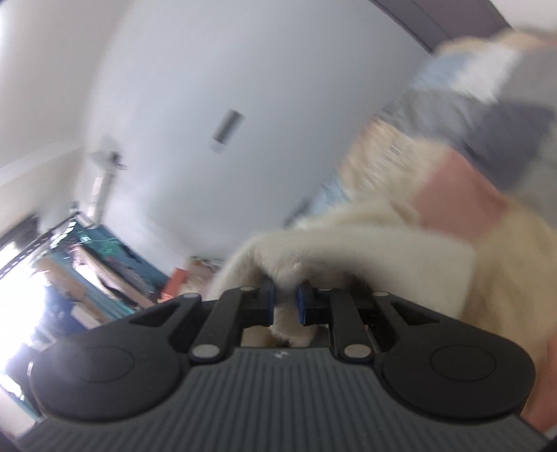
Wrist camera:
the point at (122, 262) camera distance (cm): 182
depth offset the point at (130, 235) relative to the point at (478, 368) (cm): 232
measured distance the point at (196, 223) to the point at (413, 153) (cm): 198
